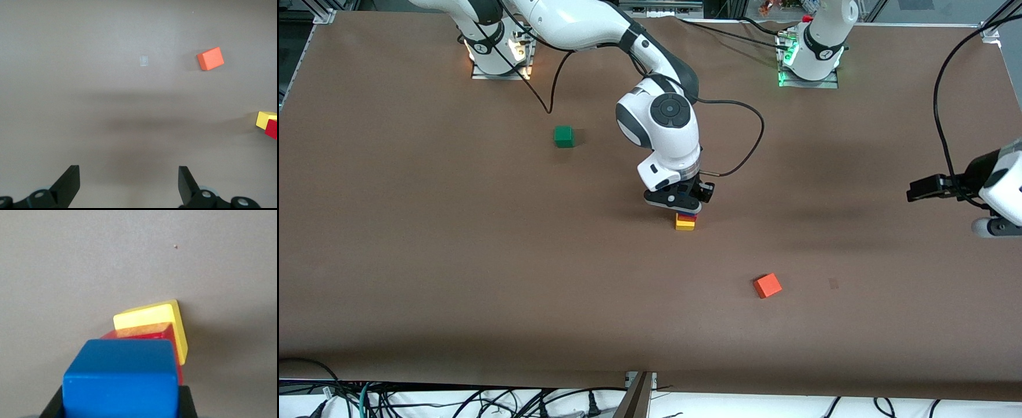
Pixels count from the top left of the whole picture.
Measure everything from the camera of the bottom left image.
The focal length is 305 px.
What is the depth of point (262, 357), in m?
0.276
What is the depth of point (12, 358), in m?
0.319
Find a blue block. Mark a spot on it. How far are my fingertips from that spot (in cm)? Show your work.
Where the fingertips would meet: pixel (126, 402), depth ≈ 16.4 cm
Blue block: pixel (121, 405), depth ≈ 13.3 cm
Ahead = object depth - fingertip depth = 13.3 - 16.4 = -3.1 cm
Right of the fingertips ≈ 0.0 cm
Down from the fingertips ≈ -1.0 cm
Distance = √(ahead² + right² + down²) = √((-3.1)² + 0.0² + (-1.0)²) = 3.3 cm
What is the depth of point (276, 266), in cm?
26.9
